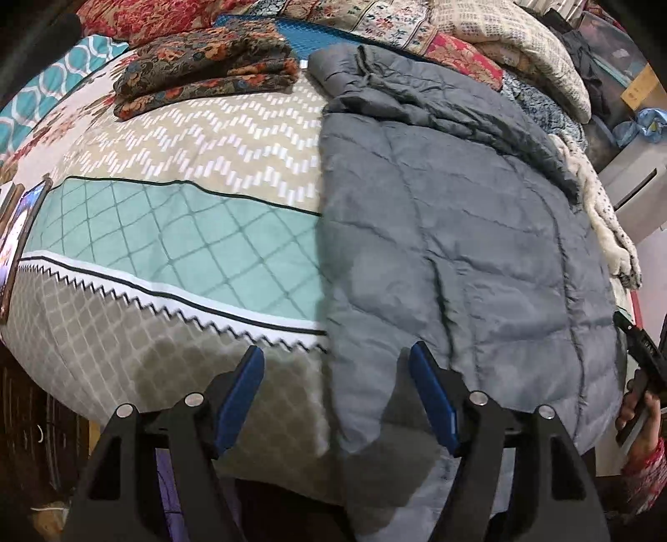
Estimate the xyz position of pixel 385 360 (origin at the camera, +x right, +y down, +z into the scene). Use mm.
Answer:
(24, 37, 118)

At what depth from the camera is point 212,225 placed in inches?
5.61

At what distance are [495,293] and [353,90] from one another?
0.737 ft

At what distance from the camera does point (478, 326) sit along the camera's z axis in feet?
0.443

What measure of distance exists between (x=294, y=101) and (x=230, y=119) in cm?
8.0

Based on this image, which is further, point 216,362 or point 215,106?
point 215,106

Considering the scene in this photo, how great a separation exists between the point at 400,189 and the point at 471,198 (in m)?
0.069

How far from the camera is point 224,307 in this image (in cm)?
12.6

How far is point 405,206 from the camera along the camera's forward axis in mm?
166

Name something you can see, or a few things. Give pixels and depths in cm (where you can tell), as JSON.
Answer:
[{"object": "folded flowery cloth", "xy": [208, 71]}, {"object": "bed", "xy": [174, 234], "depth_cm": 13.2}]

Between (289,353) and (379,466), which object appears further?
(289,353)

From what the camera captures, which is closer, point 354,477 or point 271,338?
point 354,477

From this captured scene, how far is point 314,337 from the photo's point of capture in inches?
5.22

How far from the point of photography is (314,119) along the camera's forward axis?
21.9 cm

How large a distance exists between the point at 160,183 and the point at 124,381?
13.4cm

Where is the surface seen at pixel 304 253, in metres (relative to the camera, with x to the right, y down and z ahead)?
(-0.019, -0.018, 0.154)

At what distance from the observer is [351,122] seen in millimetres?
200

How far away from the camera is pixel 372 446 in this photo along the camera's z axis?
0.097m
